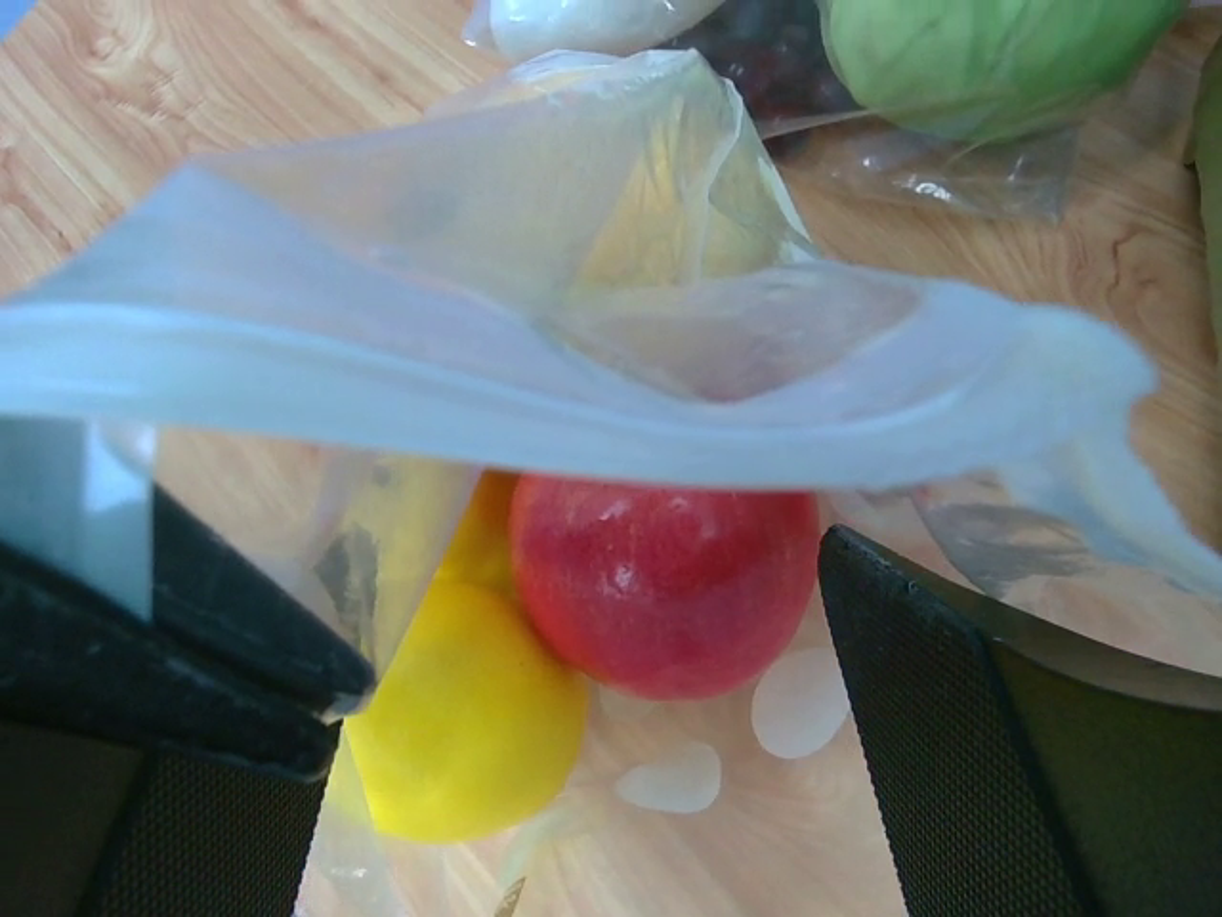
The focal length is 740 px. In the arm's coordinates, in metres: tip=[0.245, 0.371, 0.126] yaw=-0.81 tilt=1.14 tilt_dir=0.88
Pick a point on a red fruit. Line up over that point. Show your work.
Red fruit: pixel (669, 593)
Going straight down, the gripper lands at: (625, 569)
Gap right in the picture ≈ 0.009 m
Gap up in the picture ≈ -0.006 m
Picture right, in the arm's axes = (cos(yaw), sin(yaw)) = (cos(-0.81), sin(-0.81)) = (0.689, -0.724)
Picture up, in the arm's axes = (-sin(yaw), cos(yaw)) = (0.724, 0.689)
Move = gap right · picture right + gap up · picture up = 0.009 · (0.689, -0.724) + (-0.006) · (0.724, 0.689) = (0.002, -0.011) m
Goal = tip + move = (0.245, 0.371) + (0.002, -0.011) = (0.247, 0.360) m
Length of the move = √(0.002² + (-0.011)²) = 0.011 m
Lined up already (within 0.02 m)? 0.011 < 0.02, so yes
